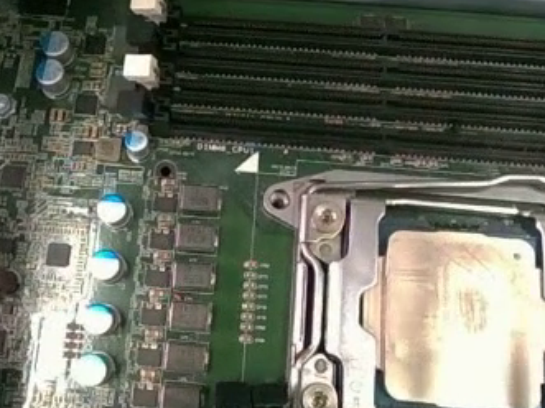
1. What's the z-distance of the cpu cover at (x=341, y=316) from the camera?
approximately 17.1 centimetres
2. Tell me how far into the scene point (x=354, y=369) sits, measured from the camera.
approximately 16.8 centimetres
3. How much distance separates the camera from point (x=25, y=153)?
approximately 18.0 centimetres
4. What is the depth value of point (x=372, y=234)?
approximately 17.5 centimetres
